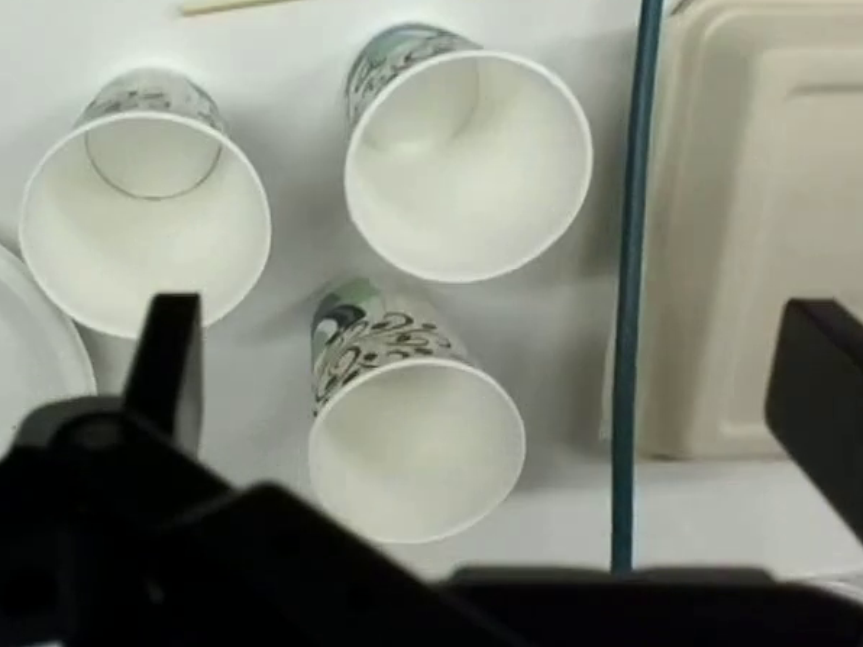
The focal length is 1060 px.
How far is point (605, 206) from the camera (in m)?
0.51
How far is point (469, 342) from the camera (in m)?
0.54
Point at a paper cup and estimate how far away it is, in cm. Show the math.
Position in the image: (414, 434)
Endpoints: (414, 541), (421, 301)
Span in the image = sqrt((421 - 414)**2 + (541 - 301)**2) = 240 px
Actual span ~ 10.1 cm
Depth = focal length * actual span / span in the image = 1060 * 10.1 / 240 = 44.6 cm
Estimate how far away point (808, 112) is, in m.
0.42
